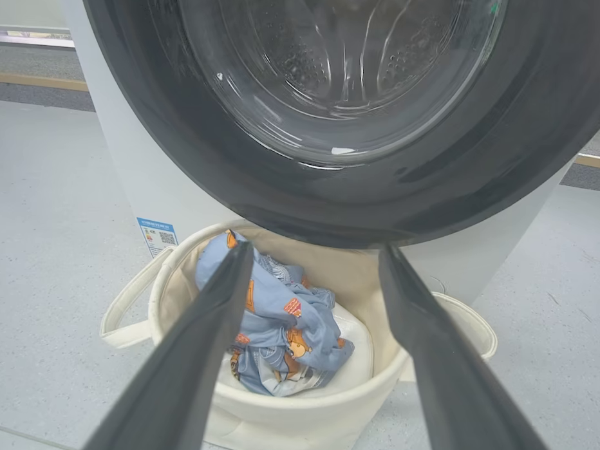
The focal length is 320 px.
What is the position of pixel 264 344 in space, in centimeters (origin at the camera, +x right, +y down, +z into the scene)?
(-4.2, 14.1, 37.7)

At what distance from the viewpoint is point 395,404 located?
19.22 inches

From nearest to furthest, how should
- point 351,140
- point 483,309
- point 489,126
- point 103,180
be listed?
1. point 489,126
2. point 351,140
3. point 483,309
4. point 103,180

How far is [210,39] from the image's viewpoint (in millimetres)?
363

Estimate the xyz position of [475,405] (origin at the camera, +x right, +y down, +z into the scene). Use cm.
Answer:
(3.1, 3.3, 5.4)

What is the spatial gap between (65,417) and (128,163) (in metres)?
0.38

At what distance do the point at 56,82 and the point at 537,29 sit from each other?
149.5cm

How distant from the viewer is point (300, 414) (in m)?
0.30

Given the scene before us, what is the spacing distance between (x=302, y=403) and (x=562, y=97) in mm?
359

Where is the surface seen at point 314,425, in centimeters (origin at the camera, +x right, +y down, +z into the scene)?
(1.5, 21.1, 33.1)

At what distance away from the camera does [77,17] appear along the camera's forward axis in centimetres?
35.7

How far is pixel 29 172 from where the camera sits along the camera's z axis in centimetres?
93.1

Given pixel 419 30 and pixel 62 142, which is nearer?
pixel 419 30

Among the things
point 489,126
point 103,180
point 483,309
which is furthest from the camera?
point 103,180

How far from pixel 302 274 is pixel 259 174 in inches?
6.93

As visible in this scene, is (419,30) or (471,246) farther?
(471,246)

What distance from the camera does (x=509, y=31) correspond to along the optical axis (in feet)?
0.85

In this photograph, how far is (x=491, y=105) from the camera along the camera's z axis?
29.1 centimetres

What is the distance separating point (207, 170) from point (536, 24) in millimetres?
375

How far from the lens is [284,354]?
39.0 centimetres

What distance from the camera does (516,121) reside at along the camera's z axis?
285 mm

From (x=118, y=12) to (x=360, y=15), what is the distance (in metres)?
0.25
